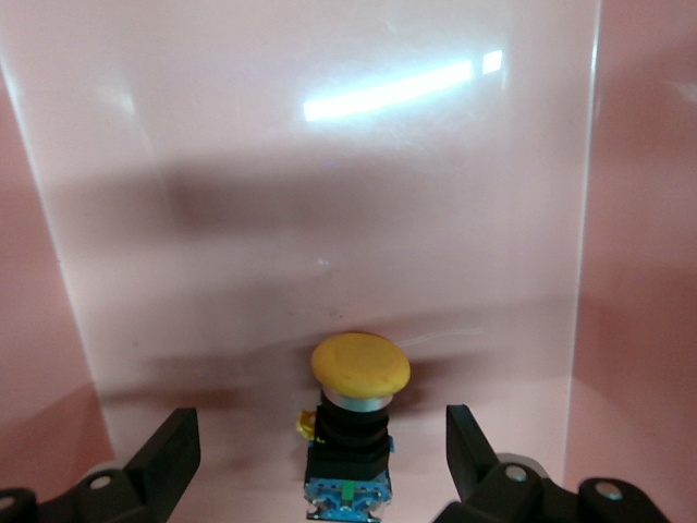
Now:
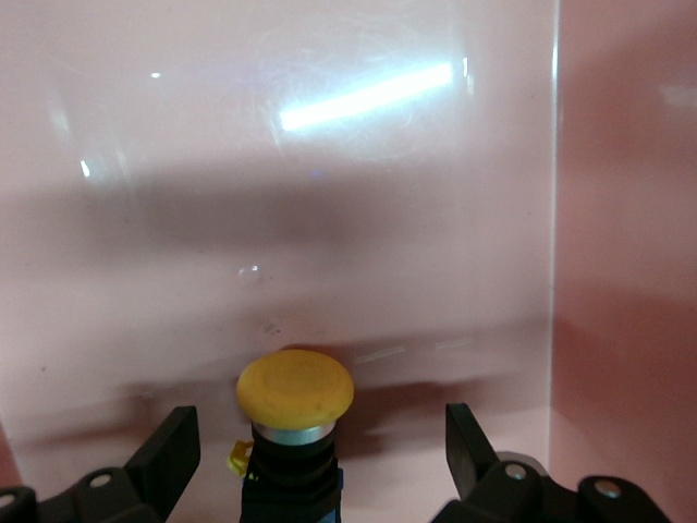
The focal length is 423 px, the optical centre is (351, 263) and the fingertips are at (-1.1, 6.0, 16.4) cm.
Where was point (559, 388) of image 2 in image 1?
[581, 358]
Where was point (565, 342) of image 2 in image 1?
[589, 315]
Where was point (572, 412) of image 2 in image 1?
[592, 380]
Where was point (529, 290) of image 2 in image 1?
[559, 268]
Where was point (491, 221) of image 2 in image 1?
[526, 206]
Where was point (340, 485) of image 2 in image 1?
[391, 449]
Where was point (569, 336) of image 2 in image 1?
[592, 308]
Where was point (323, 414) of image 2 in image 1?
[387, 386]
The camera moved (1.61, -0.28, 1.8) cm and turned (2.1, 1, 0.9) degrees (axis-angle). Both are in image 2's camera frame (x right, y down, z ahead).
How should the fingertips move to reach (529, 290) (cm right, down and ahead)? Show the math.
Same point in image 1: (559, 268)
Lens distortion: small
With the camera's turn undone = (559, 268) rotated by (-2.1, -1, -0.9) degrees = (550, 280)
Disparity in x = 550 - 529 = 21 px
Pixels from centre = 550 - 351 = 199 px
Depth = (focal length * move right - pixels from centre * move ahead) / disparity = (423 * 1.61 - 199 * 1.8) / 21 = (681.03 - 358.2) / 21 = 322.83 / 21 = 15.4 cm
Right of the camera = (x - centre x) * depth / focal length = (529 - 351) * 15.4 / 423 = 6.5 cm
Down from the camera = (y - centre y) * depth / focal length = (290 - 263) * 15.4 / 423 = 1.0 cm
Offset = (right, down, depth) - fingertips = (6.5, 1.0, 15.4) - (-1.1, 6.0, 16.4) = (7.6, -5.0, -1.0) cm
If I closed now, would that point be between the fingertips? no
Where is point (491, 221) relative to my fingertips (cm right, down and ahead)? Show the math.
Same point in image 1: (526, 206)
Lens distortion: small
With the camera's turn undone = (526, 206) rotated by (-2.1, -1, -0.9) degrees = (516, 219)
Disparity in x = 516 - 491 = 25 px
Pixels from centre = 516 - 351 = 165 px
Depth = (focal length * move right - pixels from centre * move ahead) / disparity = (423 * 1.61 - 165 * 1.8) / 25 = (681.03 - 297) / 25 = 384.03 / 25 = 15.4 cm
Right of the camera = (x - centre x) * depth / focal length = (491 - 351) * 15.4 / 423 = 5.1 cm
Down from the camera = (y - centre y) * depth / focal length = (221 - 263) * 15.4 / 423 = -1.5 cm
Offset = (right, down, depth) - fingertips = (5.1, -1.5, 15.4) - (-1.1, 6.0, 16.4) = (6.2, -7.5, -1.0) cm
If I closed now, would that point be between the fingertips? no
